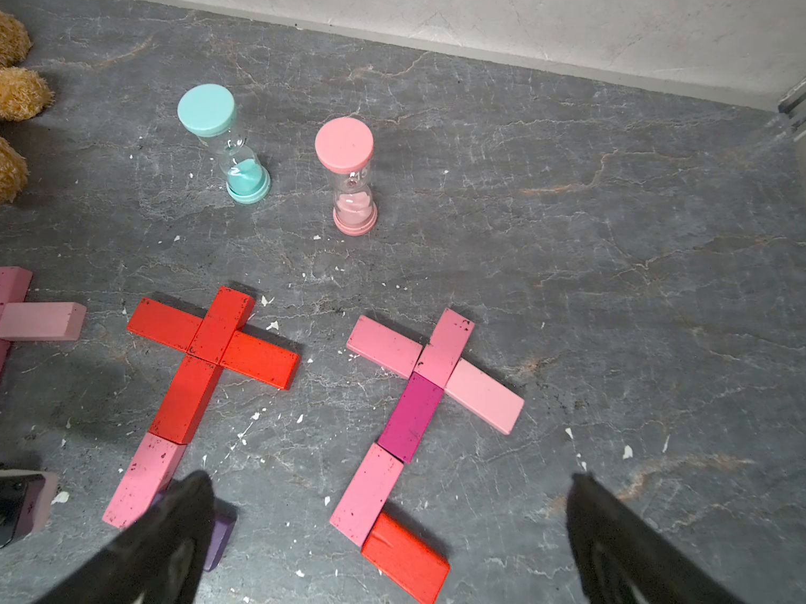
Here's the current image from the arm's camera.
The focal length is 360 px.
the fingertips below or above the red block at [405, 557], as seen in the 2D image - above
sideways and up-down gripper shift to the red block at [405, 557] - right by 0.01 meters; down by 0.19 meters
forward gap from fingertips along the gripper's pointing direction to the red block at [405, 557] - 0.09 meters
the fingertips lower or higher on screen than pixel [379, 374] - lower
